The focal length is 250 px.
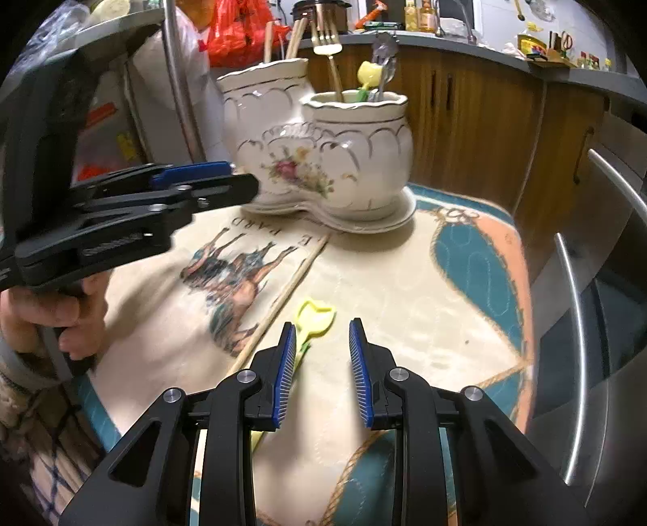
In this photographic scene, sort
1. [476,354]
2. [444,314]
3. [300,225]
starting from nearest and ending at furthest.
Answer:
1. [476,354]
2. [444,314]
3. [300,225]

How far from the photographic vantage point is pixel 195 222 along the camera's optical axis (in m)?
0.260

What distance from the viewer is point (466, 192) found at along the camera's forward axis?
3.013ft

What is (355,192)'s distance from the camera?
0.177 meters

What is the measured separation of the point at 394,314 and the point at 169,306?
17.8 cm

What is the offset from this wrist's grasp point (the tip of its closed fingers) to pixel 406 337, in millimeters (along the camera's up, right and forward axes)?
(-8, 52, 20)

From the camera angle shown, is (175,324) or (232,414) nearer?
(232,414)

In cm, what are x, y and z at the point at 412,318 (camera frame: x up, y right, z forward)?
(-3.4, 6.0, 15.8)

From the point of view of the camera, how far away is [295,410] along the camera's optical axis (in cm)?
12.3

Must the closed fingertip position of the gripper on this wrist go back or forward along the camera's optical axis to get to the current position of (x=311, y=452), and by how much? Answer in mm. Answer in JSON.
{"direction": "back", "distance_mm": 24}

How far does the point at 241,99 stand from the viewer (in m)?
0.157

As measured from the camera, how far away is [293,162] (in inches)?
7.37

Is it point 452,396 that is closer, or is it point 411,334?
point 452,396

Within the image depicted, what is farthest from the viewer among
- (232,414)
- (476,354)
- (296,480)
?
(476,354)

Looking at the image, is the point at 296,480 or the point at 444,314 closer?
the point at 296,480

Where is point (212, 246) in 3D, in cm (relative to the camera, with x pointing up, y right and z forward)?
(2.1, -11.0, 22.9)

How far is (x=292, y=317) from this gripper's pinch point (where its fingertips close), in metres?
0.046

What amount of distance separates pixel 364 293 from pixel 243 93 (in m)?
0.183

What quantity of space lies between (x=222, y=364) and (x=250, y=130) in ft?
0.576

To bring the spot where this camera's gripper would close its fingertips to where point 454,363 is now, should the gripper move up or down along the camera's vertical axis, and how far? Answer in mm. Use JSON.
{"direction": "down", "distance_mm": 22}

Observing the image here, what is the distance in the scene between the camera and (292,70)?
15.0 centimetres

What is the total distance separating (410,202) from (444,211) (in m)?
0.054

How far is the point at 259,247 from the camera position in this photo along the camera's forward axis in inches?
8.66

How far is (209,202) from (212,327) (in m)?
0.093

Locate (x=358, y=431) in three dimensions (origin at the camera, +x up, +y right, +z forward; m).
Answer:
(-0.088, 0.018, 0.112)

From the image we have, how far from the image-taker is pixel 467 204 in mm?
244

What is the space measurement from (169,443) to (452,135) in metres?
1.079
